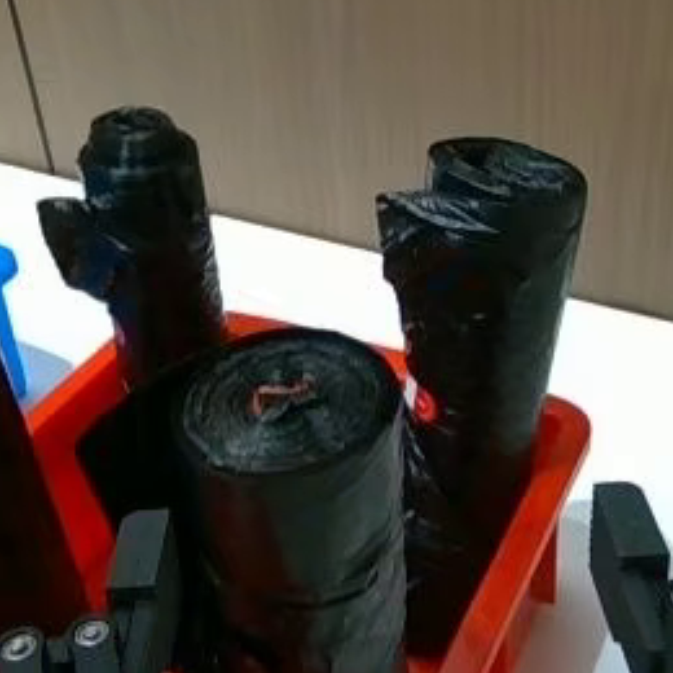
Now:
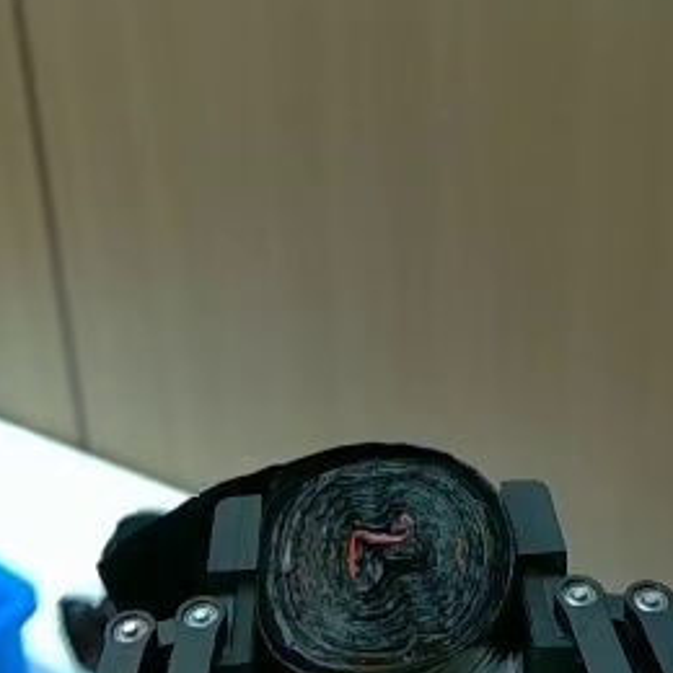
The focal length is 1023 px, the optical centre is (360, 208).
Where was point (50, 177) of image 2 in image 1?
out of view
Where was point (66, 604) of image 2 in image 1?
[47, 205]
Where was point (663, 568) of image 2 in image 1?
[657, 203]
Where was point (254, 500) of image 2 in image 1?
on the gripper
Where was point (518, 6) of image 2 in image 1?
out of view
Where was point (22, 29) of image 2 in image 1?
out of view
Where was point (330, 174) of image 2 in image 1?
out of view
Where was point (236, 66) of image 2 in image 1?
out of view
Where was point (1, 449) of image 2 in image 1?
out of view
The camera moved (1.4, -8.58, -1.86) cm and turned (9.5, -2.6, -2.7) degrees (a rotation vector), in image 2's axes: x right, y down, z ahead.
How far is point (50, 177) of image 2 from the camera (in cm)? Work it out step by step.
In image 1: out of view, so can't triangulate
Depth ≈ 62.6 cm
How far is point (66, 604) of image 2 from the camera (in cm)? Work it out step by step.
In image 1: (47, 205)
Lens distortion: small
With the camera's turn undone = (47, 205) rotated by (-9.5, 2.6, 2.7) degrees = (90, 361)
Disparity in y = 361 - 604 = -243 px
Pixels from centre = 361 - 208 = 153 px
Depth = (focal length × move down - pixels from centre × move ahead) / disparity = (1023 × (-8.58) - 153 × (-1.86)) / (-243) = (-8777.34 - (-284.58)) / (-243) = -8492.76 / (-243) = 34.9 cm
